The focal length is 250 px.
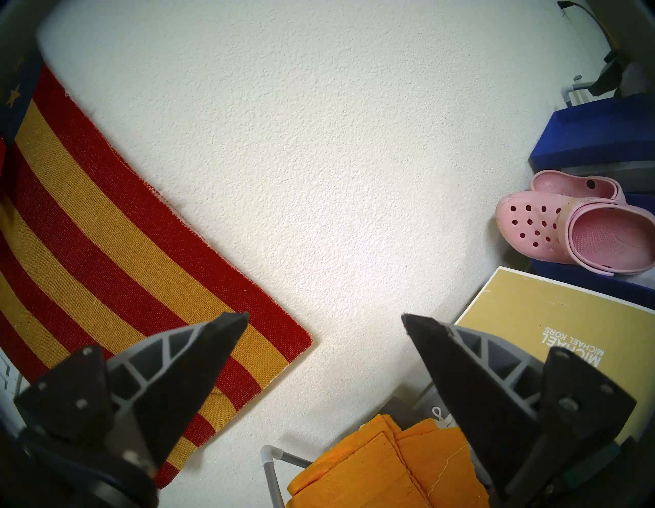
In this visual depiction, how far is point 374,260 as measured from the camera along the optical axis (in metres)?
0.359

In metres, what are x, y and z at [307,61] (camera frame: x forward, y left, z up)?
(0.280, 0.023, 0.234)

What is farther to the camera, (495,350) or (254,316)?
(254,316)

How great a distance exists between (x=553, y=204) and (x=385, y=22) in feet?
1.108

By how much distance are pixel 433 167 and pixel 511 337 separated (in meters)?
0.253

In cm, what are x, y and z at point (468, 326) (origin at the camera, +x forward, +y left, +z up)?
(31.9, -19.2, -9.9)

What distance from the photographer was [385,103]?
1.049 ft

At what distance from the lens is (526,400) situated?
54mm

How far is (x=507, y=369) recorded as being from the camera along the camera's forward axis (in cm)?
6.7

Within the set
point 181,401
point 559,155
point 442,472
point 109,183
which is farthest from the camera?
point 559,155

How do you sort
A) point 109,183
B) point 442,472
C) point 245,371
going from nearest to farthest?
point 442,472 → point 109,183 → point 245,371

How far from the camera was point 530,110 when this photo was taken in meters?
0.406

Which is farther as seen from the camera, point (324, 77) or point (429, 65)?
point (429, 65)

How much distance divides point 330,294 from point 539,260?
1.074 ft

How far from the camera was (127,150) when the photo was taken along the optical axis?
0.791 ft

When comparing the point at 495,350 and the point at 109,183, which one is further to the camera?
the point at 109,183

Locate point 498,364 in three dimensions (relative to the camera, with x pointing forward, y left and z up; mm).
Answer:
(70, -54, -35)

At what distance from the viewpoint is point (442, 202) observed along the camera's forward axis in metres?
0.376

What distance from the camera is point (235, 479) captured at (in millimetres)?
364

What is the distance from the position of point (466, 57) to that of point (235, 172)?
406 mm

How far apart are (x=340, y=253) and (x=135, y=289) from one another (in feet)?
0.849

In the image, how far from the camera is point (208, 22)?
0.774ft

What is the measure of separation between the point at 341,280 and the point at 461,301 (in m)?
0.237
